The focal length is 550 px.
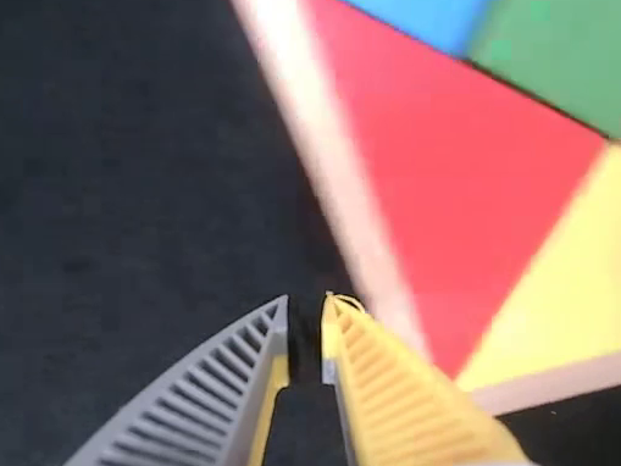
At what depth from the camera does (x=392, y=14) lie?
0.369 ft

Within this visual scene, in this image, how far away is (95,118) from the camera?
0.12 meters

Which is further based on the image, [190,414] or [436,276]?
[436,276]

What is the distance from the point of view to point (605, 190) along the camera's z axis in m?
0.12

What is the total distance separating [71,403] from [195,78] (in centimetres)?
9.2

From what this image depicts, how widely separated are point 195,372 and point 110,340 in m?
0.05

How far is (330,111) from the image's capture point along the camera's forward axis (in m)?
0.12

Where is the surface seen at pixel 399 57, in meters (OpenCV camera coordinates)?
(0.019, -0.037, 0.115)

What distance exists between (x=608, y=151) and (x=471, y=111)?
0.105 ft

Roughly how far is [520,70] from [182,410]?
0.307ft

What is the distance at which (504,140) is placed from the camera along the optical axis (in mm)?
121

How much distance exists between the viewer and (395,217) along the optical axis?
0.418 ft

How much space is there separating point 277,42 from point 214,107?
0.065 ft

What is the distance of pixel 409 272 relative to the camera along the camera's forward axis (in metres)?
0.13

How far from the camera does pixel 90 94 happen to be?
0.12m

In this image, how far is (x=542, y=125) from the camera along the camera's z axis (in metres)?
0.12

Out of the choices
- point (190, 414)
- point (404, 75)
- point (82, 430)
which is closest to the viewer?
point (190, 414)

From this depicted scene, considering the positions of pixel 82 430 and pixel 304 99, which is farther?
pixel 82 430

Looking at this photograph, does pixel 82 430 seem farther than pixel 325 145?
Yes

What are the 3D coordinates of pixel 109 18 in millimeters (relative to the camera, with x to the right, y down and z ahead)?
(-41, -44, 115)

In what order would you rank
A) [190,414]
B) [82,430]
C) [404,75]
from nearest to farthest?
1. [190,414]
2. [404,75]
3. [82,430]

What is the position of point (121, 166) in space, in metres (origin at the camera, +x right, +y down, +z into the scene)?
(-0.043, -0.015, 0.126)

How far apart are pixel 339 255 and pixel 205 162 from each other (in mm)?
38
